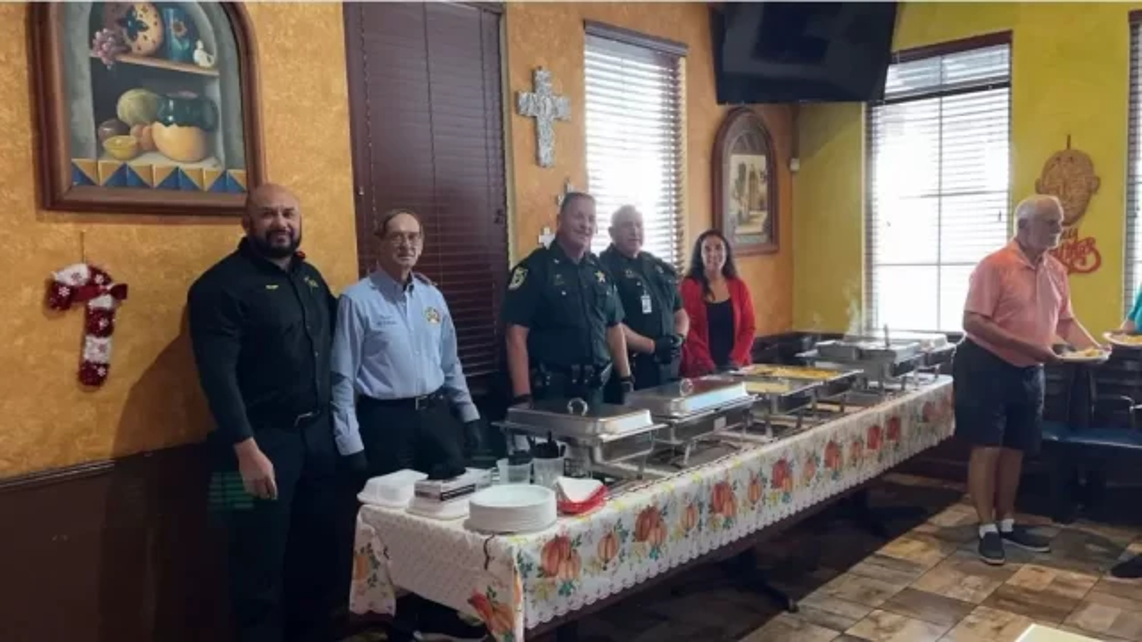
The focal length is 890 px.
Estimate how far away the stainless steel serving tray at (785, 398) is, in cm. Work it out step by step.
Edges: (746, 390), (816, 394)
Real size ≈ 24.6 cm
Apparent size = sqrt((816 - 746)^2 + (394 - 390)^2) = 70 px
Depth = focal length * real size / apparent size = 890 * 24.6 / 70 = 312.8 cm
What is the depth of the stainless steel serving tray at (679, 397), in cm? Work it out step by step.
Edges: (627, 405), (737, 379)
Real size ≈ 35.8 cm
Apparent size = sqrt((737 - 627)^2 + (405 - 379)^2) = 113 px
Depth = focal length * real size / apparent size = 890 * 35.8 / 113 = 282.0 cm
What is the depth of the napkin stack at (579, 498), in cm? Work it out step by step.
Edges: (556, 495), (607, 495)
Real size ≈ 12.8 cm
Apparent size = 607 - 556 = 51 px
Depth = focal length * real size / apparent size = 890 * 12.8 / 51 = 223.4 cm
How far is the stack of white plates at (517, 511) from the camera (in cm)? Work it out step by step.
Edges: (468, 509), (557, 509)
Real size ≈ 20.9 cm
Apparent size = 557 - 468 = 89 px
Depth = focal length * real size / apparent size = 890 * 20.9 / 89 = 209.0 cm
